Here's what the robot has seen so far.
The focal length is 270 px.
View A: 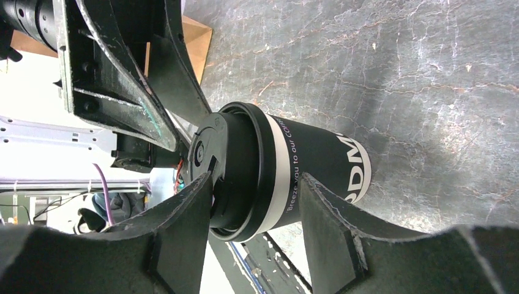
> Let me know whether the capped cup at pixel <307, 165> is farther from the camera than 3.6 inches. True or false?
true
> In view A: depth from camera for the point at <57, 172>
30.7 inches
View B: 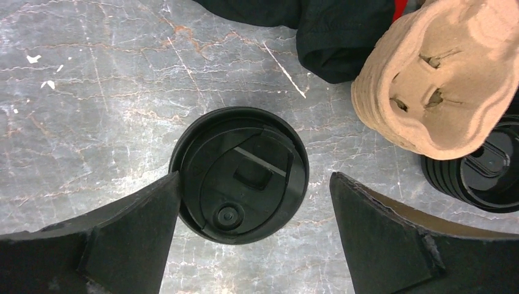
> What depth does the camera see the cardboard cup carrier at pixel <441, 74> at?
9.3 inches
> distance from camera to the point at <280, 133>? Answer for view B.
6.4 inches
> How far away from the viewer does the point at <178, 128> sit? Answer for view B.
10.4 inches
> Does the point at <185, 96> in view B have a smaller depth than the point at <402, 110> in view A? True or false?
false
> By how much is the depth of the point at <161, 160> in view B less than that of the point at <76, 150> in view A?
7.6 inches
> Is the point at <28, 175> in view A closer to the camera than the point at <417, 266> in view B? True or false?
false
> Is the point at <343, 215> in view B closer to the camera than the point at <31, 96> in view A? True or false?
true
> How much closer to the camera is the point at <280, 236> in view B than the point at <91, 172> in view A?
20.5 inches
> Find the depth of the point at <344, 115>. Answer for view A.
9.3 inches
